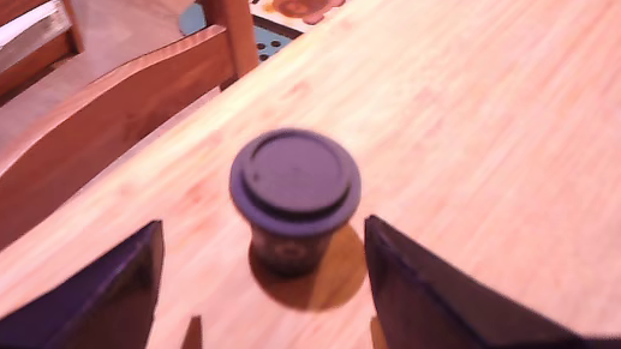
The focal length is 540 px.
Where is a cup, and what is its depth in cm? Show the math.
Location: (297, 185)
Edges: (235, 159), (337, 228)
Size in the image = √((337 − 235)² + (228 − 159)²) = 123 px
Physical size ≈ 3.4 cm
Distance = focal length × physical size ÷ size in the image = 540 × 3.4 ÷ 123 = 14.9 cm
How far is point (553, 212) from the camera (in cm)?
18.4
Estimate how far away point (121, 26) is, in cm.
140.2
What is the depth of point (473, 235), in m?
0.179
